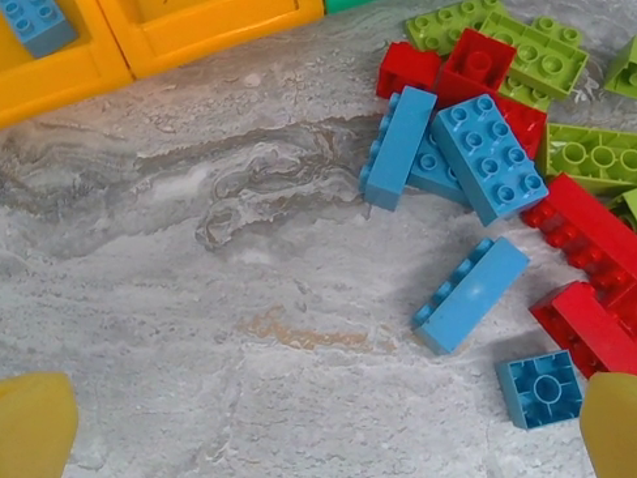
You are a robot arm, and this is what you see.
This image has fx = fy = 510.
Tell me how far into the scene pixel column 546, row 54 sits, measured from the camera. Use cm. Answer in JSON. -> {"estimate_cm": 30.4}
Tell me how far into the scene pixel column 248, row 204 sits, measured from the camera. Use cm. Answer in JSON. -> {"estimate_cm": 30.4}
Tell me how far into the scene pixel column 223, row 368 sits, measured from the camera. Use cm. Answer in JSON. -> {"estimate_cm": 28.1}
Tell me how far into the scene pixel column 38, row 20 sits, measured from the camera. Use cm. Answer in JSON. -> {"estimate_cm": 31.3}
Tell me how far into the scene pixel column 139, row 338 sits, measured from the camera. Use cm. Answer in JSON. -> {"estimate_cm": 28.7}
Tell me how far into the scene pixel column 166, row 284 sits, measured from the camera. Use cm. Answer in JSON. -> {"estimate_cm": 29.4}
